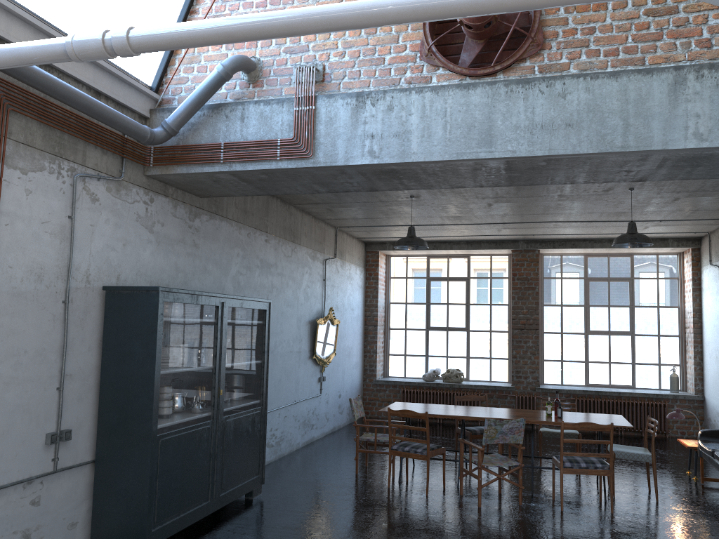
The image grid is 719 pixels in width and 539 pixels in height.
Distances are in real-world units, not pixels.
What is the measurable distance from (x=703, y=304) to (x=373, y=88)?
9412 millimetres

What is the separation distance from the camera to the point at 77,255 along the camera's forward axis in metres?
5.23

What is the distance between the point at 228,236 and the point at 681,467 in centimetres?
751

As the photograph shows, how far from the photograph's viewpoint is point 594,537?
6.06 metres

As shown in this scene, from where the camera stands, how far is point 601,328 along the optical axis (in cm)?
1336

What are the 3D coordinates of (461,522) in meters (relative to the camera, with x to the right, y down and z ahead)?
(1.06, 2.62, 6.44)

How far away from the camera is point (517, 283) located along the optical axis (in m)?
13.2

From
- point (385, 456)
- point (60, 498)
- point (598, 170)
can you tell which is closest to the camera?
point (60, 498)

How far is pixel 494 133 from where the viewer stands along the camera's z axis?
521cm

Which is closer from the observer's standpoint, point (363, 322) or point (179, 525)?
point (179, 525)

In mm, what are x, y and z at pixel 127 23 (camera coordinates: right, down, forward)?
(-2102, -2229, 5640)

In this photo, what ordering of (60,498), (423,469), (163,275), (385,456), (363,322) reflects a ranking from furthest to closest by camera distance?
(363,322) → (385,456) → (423,469) → (163,275) → (60,498)

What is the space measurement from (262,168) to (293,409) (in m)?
5.18

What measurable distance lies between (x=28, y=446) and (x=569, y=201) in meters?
7.51

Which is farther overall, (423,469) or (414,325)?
(414,325)

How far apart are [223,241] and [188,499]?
3119 millimetres

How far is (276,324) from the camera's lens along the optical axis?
9234 millimetres

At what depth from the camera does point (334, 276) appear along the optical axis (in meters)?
11.9

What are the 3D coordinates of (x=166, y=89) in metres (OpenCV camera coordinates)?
(-1.92, -1.79, 6.17)

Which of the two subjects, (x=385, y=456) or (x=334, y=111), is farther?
(x=385, y=456)

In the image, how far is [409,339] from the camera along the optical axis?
569 inches

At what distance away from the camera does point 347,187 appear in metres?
6.42

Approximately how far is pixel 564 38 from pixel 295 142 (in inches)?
97.1
